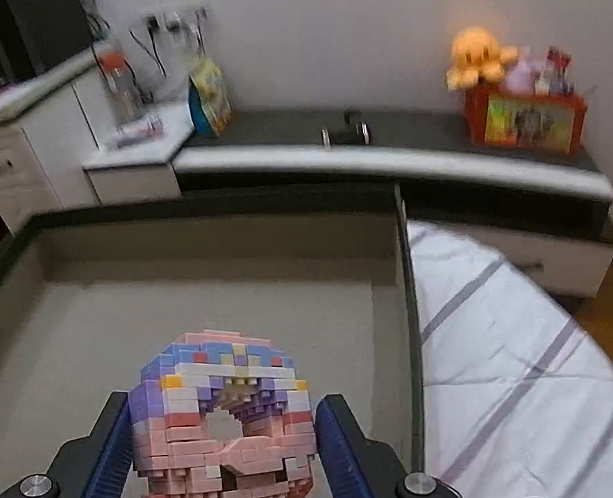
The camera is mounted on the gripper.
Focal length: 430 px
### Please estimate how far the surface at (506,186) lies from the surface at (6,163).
1310 mm

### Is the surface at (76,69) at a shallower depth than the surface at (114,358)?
no

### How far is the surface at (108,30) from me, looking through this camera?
1216 mm

